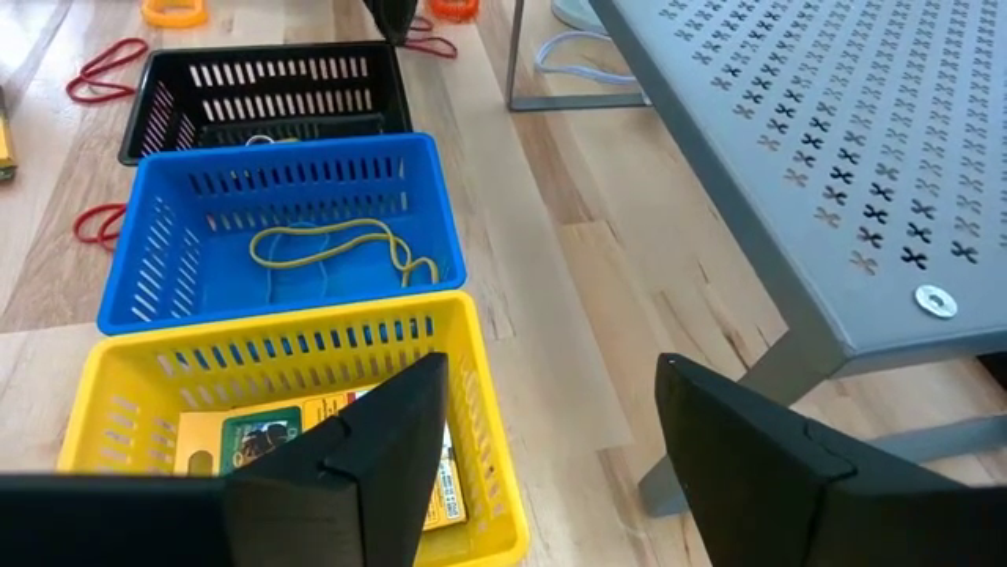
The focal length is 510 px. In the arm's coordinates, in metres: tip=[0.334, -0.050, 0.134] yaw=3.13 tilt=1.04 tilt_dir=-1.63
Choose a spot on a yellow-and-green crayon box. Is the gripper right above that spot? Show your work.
Yellow-and-green crayon box: pixel (252, 433)
Where the gripper would land: (511, 499)
Error right in the image ~ -0.111 m
Error up in the image ~ 0.036 m
Image right, in the arm's axes = (cos(yaw), sin(yaw)) = (cos(3.13), sin(3.13)) = (-1.000, 0.012)
Image up, in the arm's axes = (-sin(yaw), cos(yaw)) = (-0.012, -1.000)
Move = error right * image right + error up * image up = -0.111 * (-1.000, 0.012) + 0.036 * (-0.012, -1.000) = (0.111, -0.037) m
New position = tip + move = (0.334, -0.050) + (0.111, -0.037) = (0.445, -0.087) m
Distance to move = sqrt(0.111**2 + (-0.037)**2) = 0.117 m
Lined up (within 0.02 m)? 0.117 >= 0.02, so no
